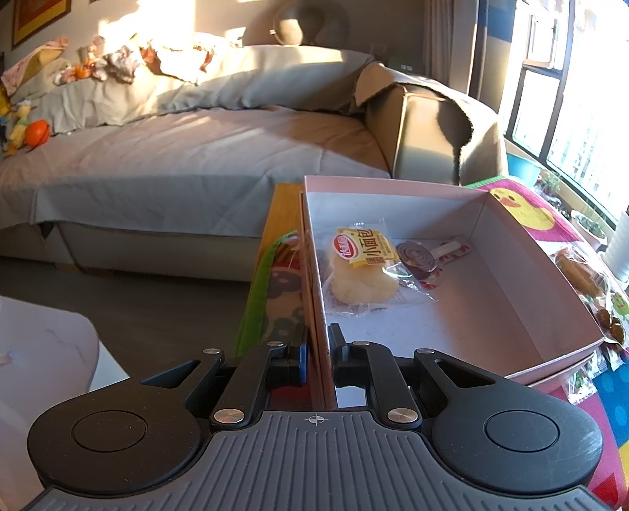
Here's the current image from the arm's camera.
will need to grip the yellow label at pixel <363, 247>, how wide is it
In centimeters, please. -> 5 centimeters
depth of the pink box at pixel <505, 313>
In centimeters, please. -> 21 centimeters
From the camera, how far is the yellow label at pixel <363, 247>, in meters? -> 0.22 meters
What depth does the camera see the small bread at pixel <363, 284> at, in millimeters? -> 209 millimeters
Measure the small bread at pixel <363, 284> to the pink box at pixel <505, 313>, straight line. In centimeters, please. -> 13 centimeters
